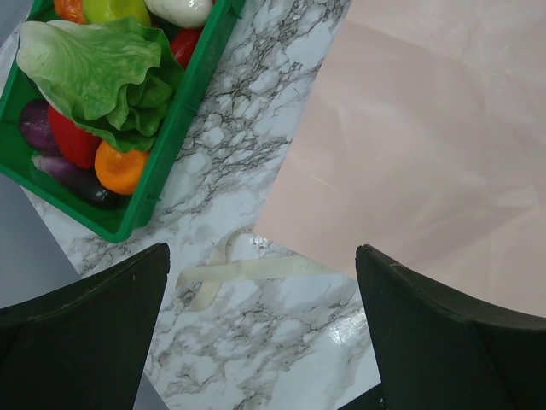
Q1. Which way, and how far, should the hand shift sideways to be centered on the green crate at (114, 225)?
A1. The TCP must translate sideways to align with the green crate at (114, 225), by 19.9 centimeters to the left.

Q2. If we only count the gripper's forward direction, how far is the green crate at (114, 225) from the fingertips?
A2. The remaining forward travel before the fingers are even with the green crate at (114, 225) is 17.5 centimeters.

